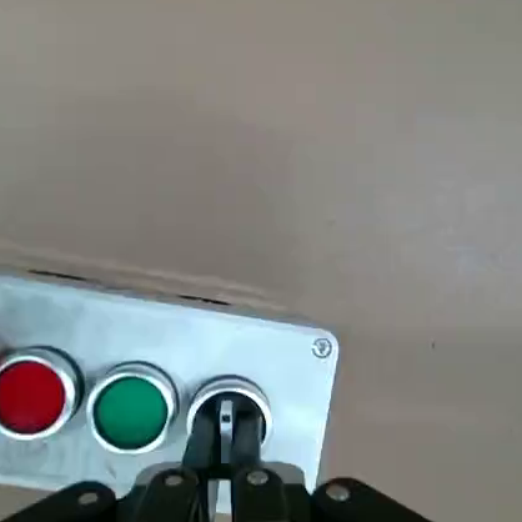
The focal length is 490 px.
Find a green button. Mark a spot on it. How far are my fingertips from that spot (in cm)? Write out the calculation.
Where the fingertips would meet: at (231, 435), depth ≈ 15.6 cm
Green button: at (129, 412), depth ≈ 15.6 cm
Ahead = object depth - fingertip depth = 15.6 - 15.6 = 0.0 cm
Right of the fingertips ≈ -3.3 cm
Down from the fingertips ≈ -0.7 cm
Straight-line distance = √(ahead² + right² + down²) = √(0.0² + (-3.3)² + (-0.7)²) = 3.4 cm
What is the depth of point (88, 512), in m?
0.098
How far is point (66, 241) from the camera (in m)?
0.231
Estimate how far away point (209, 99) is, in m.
0.234
